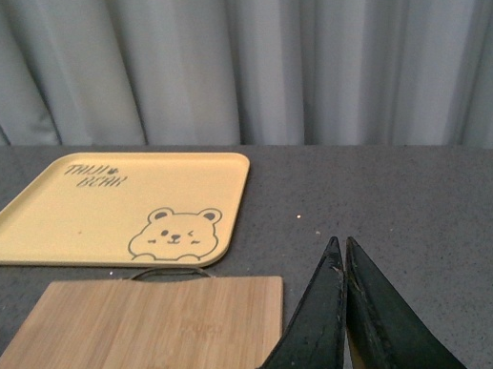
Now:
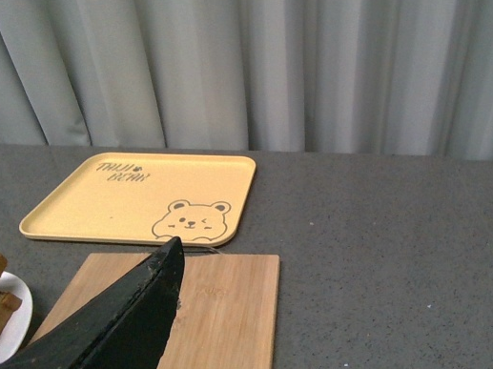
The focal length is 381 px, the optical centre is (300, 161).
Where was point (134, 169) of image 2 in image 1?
[109, 171]
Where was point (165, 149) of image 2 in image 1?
[145, 146]
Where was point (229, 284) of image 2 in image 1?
[222, 318]
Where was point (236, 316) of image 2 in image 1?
[231, 362]
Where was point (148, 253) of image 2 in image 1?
[122, 279]
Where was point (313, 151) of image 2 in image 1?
[314, 143]
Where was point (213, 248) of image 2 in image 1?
[201, 269]
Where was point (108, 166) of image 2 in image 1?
[78, 169]
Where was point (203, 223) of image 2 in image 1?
[190, 236]
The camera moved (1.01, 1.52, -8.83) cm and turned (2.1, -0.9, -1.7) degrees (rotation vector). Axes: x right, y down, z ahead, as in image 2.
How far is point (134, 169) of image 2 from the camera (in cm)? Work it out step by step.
Same point in image 1: (109, 171)
Lens distortion: small
With the camera's turn undone = (109, 171) rotated by (-2.1, 0.9, 1.7) degrees = (116, 179)
Shift in x = 116 - 134 = -18 px
Pixels from centre = 116 - 300 = -184 px
Depth = (focal length · move right - pixels from centre · move ahead) / shift = (381 · 1.01 - (-184) · (-8.83)) / (-18) = (384.81 - 1624.72) / (-18) = -1239.91 / (-18) = 68.9 cm
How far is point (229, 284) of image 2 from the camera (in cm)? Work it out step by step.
Same point in image 1: (222, 318)
Lens distortion: small
With the camera's turn undone = (222, 318) rotated by (-2.1, 0.9, 1.7) degrees = (222, 332)
Shift in y = 332 - 284 = 48 px
Pixels from centre = 332 - 161 = 171 px
Depth = (focal length · move down - pixels from centre · move ahead) / shift = (381 · 1.52 - 171 · (-8.83)) / 48 = (579.12 - (-1509.93)) / 48 = 2089.05 / 48 = 43.5 cm
